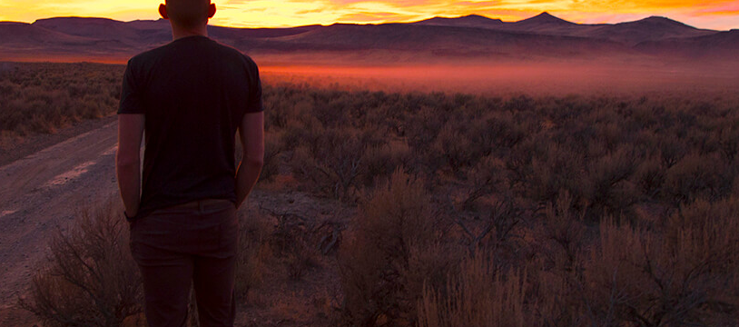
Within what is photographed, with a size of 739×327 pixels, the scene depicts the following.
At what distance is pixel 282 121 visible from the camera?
18.6 metres

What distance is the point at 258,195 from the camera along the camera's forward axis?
9.72 metres

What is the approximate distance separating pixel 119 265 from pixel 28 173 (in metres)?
8.06

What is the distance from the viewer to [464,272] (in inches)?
180

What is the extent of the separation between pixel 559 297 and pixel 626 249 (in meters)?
0.92

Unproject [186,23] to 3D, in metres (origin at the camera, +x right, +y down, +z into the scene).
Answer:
(-0.70, -0.54, 2.64)

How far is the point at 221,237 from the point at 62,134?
52.1ft

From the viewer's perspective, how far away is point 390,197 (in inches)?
215

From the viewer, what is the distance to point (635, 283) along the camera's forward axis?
4.42 metres

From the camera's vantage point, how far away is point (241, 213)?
7.12 meters

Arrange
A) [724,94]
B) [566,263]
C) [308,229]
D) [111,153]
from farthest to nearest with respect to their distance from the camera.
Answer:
1. [724,94]
2. [111,153]
3. [308,229]
4. [566,263]

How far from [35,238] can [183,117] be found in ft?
18.1

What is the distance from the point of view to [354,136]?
13.2 m

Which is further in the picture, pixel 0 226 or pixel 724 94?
pixel 724 94

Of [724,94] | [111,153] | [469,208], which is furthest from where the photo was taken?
[724,94]

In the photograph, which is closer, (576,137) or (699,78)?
(576,137)

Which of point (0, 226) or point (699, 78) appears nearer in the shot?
point (0, 226)

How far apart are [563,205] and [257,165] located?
5.08 metres

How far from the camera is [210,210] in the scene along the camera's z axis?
271cm

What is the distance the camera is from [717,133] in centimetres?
1678

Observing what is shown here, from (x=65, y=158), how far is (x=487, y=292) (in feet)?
36.4

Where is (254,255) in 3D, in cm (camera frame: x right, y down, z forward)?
(-105, 84, 626)

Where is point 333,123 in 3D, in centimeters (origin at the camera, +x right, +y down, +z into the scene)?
(-93, -102, 1772)
